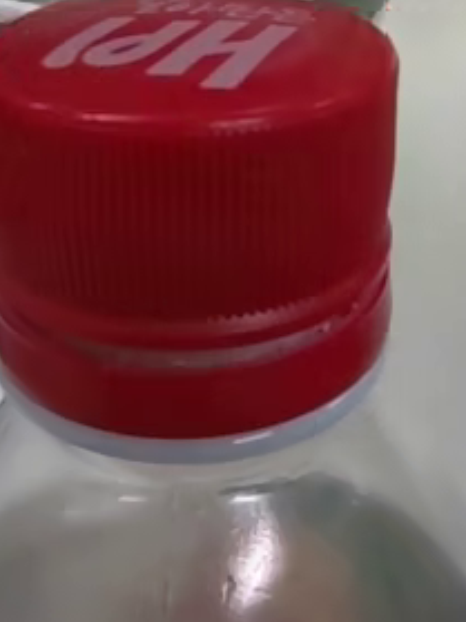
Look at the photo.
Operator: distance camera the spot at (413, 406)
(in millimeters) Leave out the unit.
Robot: 416
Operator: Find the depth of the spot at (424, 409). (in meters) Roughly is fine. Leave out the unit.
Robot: 0.42
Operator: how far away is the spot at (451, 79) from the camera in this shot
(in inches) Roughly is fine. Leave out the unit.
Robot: 19
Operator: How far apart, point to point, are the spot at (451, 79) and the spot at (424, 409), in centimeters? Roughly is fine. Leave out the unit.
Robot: 19
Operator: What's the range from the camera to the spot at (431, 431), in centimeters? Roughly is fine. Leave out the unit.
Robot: 41
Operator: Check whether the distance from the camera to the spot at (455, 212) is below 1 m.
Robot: Yes
